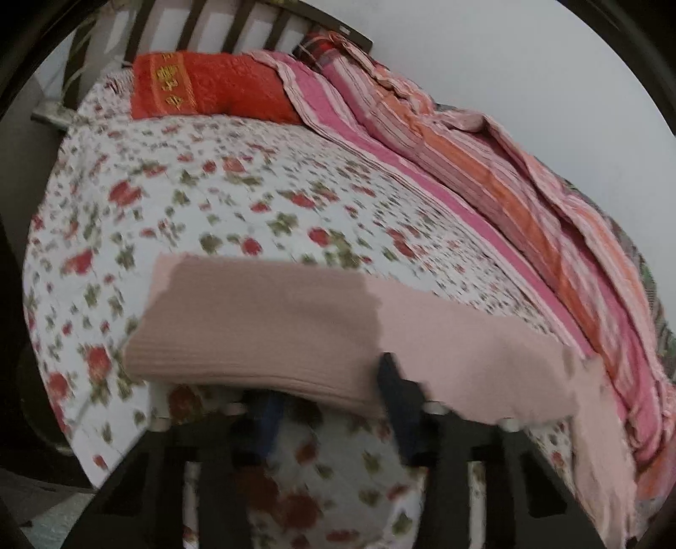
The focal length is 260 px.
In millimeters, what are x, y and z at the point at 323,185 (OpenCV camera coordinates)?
(-11, -109, 245)

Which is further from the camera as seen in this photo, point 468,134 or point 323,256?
point 468,134

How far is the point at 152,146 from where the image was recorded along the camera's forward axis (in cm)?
18.5

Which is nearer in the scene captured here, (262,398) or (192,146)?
(262,398)

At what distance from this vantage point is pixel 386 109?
1.392 feet

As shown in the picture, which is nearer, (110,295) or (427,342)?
(110,295)

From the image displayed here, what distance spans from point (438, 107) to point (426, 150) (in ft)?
0.769

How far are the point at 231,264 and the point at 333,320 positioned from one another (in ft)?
0.192

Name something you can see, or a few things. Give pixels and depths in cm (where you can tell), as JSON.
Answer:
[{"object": "sweater", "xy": [270, 325], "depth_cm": 10.9}, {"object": "red pillow", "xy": [211, 85]}, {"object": "dark slatted headboard", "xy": [237, 25]}]

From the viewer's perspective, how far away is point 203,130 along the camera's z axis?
0.812ft

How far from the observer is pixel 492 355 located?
0.168 m

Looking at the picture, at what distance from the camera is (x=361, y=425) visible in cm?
10.8

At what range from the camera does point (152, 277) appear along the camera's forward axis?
0.105m

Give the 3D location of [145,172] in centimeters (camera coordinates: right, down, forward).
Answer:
(-15.6, -10.0, 15.6)

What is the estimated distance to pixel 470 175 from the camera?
397 mm

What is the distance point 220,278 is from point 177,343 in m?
0.041

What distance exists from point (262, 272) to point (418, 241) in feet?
0.577

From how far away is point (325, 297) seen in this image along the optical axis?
133 millimetres
